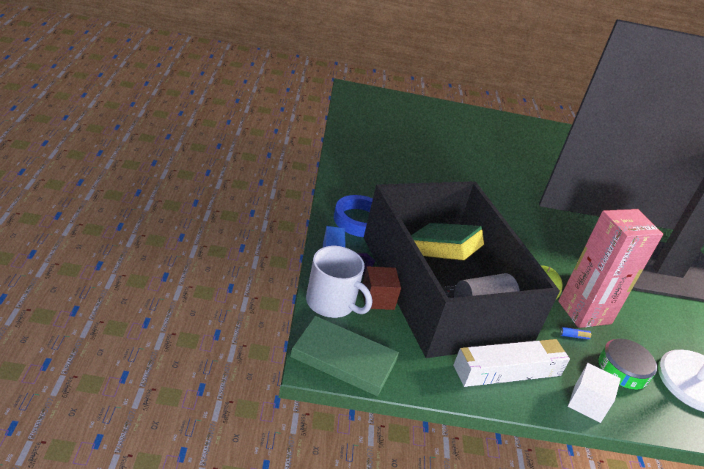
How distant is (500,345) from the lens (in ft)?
3.560

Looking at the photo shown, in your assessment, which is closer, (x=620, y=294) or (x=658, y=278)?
(x=620, y=294)

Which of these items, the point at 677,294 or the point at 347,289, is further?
the point at 677,294

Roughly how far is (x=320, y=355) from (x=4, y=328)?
1.296m

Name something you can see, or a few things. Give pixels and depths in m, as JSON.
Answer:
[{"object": "can", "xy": [628, 363], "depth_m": 1.115}, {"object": "mug", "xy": [336, 290], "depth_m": 1.089}]

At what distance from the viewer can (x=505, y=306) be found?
3.516 feet

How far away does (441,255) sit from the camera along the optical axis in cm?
119.8

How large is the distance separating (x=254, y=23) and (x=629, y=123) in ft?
9.093

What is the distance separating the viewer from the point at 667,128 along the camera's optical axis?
1.211 metres

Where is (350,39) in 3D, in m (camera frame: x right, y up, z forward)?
(-0.006, 1.023, 3.680)

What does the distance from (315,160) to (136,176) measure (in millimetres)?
731

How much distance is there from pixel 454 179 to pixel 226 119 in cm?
175.6

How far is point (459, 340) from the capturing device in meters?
1.089

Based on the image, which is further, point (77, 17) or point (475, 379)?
point (77, 17)

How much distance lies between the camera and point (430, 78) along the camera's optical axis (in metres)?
3.804

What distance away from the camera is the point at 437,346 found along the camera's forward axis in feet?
3.549

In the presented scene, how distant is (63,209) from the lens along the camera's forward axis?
7.840 ft

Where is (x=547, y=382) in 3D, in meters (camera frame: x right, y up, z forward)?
(0.305, -0.232, 1.097)
